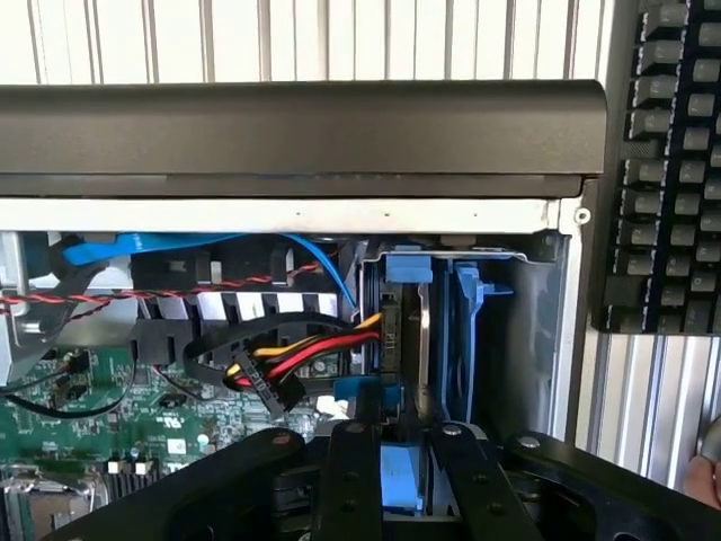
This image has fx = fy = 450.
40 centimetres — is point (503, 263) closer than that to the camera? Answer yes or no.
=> Yes
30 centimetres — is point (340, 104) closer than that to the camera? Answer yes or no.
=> Yes
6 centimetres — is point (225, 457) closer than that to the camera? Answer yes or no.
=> No
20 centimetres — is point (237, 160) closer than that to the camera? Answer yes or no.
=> Yes
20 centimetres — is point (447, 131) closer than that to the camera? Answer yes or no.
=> Yes
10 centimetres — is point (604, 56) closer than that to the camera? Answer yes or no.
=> No
